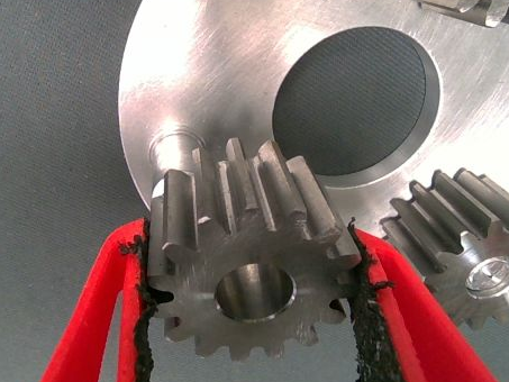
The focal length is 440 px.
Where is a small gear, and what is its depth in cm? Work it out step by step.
Location: (252, 252)
Edge pixels: (150, 244), (358, 256)
Size in pixels = sqrt((358 - 150)^2 + (256 - 244)^2) = 208 px
Physical size: about 3.9 cm
Depth = focal length * physical size / size in pixels = 440 * 3.9 / 208 = 8.2 cm
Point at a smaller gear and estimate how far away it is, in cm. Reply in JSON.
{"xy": [479, 246], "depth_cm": 11.4}
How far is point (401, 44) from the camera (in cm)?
12.4
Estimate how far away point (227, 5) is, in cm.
10.9
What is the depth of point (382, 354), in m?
0.07
